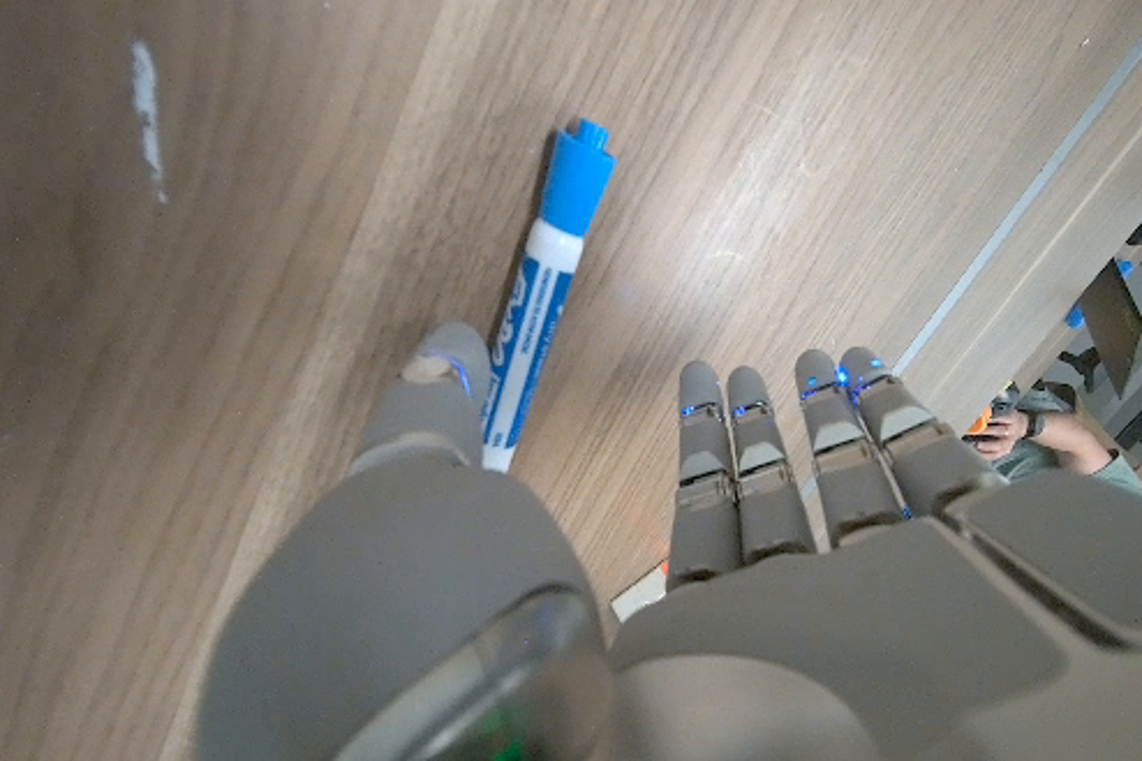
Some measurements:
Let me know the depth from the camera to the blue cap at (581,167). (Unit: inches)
Depth: 5.4 in.
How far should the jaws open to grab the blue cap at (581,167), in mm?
The blue cap at (581,167): about 15 mm.
